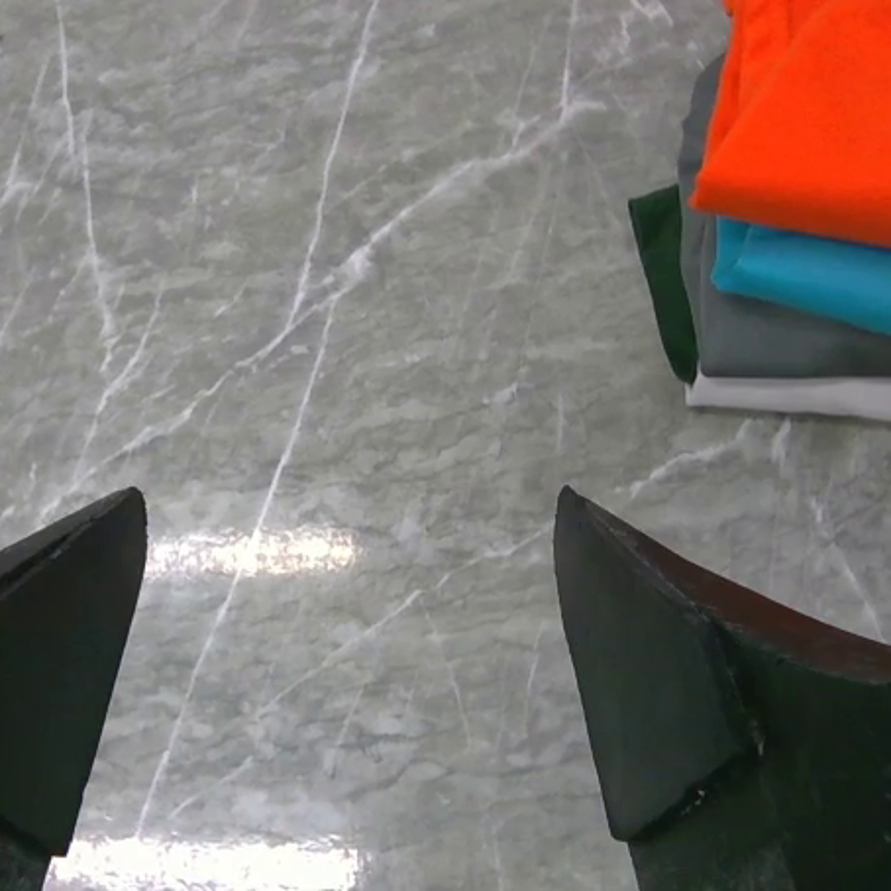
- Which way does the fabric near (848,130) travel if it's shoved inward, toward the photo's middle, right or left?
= left
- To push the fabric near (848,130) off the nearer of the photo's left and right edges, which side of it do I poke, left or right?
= left
